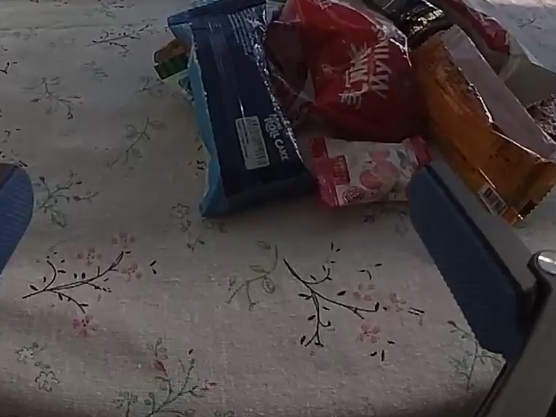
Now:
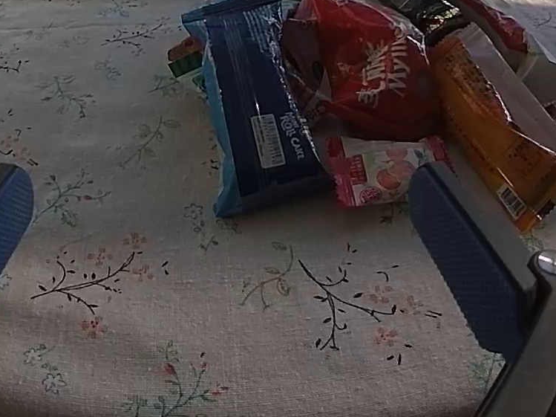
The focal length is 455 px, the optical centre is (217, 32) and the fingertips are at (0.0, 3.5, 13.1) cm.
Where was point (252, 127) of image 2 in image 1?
[236, 129]
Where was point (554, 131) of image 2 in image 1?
[535, 133]
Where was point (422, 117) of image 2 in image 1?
[405, 119]
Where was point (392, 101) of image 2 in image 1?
[374, 102]
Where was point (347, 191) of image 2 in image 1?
[331, 191]
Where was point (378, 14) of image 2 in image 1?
[361, 16]
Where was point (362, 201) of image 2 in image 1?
[345, 200]
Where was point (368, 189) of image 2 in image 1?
[351, 189]
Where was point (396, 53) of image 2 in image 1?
[379, 56]
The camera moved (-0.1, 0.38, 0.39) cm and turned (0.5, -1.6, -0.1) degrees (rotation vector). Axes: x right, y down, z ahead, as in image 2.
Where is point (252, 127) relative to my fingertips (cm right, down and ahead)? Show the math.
Match in image 1: (236, 129)
Lens distortion: small
Corrected for the turn = (236, 129) rotated by (-0.5, 1.6, 0.1) degrees = (249, 133)
Disparity in y = 133 - 127 = 6 px, too small to triangulate
Estimated depth: about 20.4 cm
Right of the camera = (x - centre x) * depth / focal length = (252 - 217) * 20.4 / 455 = 1.6 cm
Down from the camera = (y - centre y) * depth / focal length = (127 - 32) * 20.4 / 455 = 4.3 cm
From the fingertips = (right, down, depth) - fingertips = (1.6, 4.3, 20.4) - (0.0, 3.5, 13.1) = (1.6, 0.8, 7.3) cm
Is that point where the fingertips would close? no
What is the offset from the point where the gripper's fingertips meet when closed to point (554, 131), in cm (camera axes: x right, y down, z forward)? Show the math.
Match in image 1: (535, 133)
Lens distortion: too large to triangulate
Estimated depth: about 20.0 cm
Right of the camera: about 18.9 cm
Down from the camera: about 5.6 cm
From the fingertips = (right, down, depth) - fingertips = (18.9, 5.6, 20.0) - (0.0, 3.5, 13.1) = (18.9, 2.1, 6.9) cm
Is that point where the fingertips would close? no
